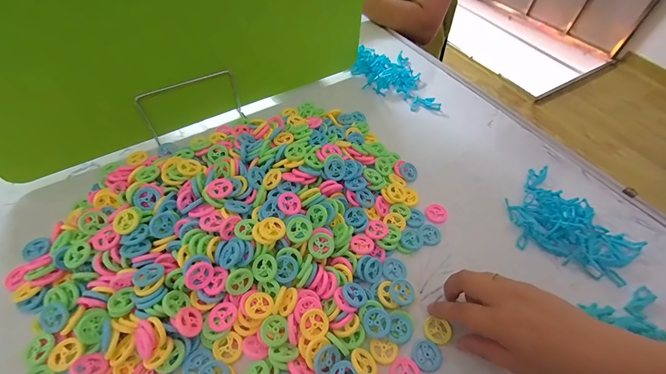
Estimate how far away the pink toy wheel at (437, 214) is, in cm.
42.1
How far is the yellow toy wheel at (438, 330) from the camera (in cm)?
32.5
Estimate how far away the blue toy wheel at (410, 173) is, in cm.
46.0
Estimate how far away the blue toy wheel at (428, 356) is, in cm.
31.2
